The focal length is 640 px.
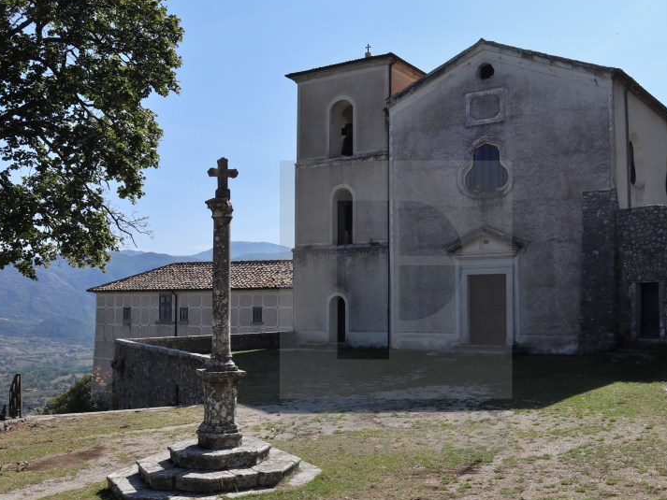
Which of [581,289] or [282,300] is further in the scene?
[282,300]

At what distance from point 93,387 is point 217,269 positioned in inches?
1201

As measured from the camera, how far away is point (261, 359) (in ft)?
66.4

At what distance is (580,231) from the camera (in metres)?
16.7

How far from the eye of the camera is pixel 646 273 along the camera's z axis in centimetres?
1559

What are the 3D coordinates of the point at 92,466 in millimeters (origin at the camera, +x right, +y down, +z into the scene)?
(-3118, 2829, 8577)

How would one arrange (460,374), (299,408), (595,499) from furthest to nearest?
(460,374), (299,408), (595,499)

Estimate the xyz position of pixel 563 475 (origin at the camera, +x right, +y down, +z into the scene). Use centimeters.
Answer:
(239, 235, 637)

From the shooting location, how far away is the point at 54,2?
1141cm

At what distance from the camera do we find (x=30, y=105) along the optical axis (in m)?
11.6

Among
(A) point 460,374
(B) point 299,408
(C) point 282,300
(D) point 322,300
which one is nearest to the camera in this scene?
(B) point 299,408

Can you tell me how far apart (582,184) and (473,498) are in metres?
12.9

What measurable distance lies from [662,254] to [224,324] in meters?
12.2

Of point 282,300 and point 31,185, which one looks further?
point 282,300

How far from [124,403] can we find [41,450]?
36.5 ft

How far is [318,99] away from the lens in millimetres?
24209

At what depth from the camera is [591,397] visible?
1114 centimetres

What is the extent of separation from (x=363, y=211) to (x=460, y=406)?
468 inches

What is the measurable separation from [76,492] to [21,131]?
694 cm

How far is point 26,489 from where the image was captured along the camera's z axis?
771 centimetres

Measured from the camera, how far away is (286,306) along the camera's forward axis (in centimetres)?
3358

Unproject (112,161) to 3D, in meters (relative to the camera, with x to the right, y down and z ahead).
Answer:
(-4.05, -1.64, 12.27)
